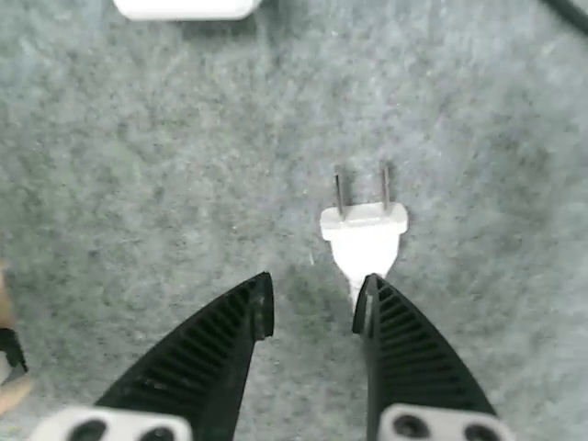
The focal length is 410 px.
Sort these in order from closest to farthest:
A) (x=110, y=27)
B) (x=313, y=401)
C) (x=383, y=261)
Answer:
(x=110, y=27), (x=383, y=261), (x=313, y=401)

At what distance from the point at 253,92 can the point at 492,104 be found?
0.064 m

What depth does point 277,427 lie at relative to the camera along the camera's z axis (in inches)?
6.71

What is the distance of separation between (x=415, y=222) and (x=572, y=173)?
0.045 metres

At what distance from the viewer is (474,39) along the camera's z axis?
0.339 feet

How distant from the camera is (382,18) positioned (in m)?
0.102

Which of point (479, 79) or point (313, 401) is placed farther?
point (313, 401)

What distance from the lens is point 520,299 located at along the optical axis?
138 millimetres

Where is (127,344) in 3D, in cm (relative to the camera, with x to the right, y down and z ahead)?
(-6.4, 4.5, 15.2)

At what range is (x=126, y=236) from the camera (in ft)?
0.433

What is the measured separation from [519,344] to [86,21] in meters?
0.167

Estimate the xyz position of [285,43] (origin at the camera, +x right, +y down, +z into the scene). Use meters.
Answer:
(-0.004, -0.045, 0.106)

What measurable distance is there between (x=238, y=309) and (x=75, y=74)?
76 millimetres

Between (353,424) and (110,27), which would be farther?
(353,424)

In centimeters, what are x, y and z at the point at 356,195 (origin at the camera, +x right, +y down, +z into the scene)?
(1.6, -0.8, 12.4)

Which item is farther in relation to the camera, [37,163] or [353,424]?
[353,424]

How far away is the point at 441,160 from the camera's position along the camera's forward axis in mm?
118

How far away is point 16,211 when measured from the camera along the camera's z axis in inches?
5.09

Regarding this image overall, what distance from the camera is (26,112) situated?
115 mm

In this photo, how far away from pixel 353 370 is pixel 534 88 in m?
0.110

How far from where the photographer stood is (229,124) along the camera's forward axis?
0.115 m

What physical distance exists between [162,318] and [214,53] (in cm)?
9.1

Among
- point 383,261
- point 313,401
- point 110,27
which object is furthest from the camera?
point 313,401
